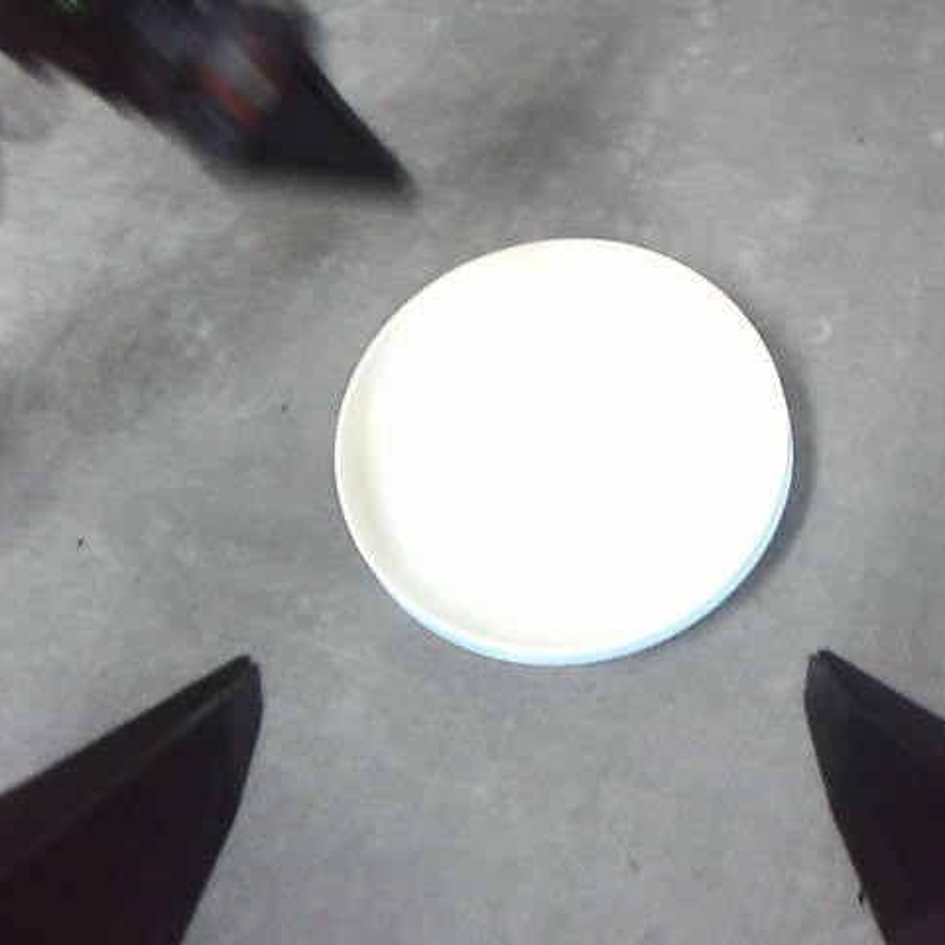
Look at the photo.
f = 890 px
Could you tell me whether the white plate at pixel (564, 447) would fit into a gap 300 mm wide? (yes/no)
Yes.
So how far away from us is the white plate at pixel (564, 447) in this picture in mm? Just the number.
424
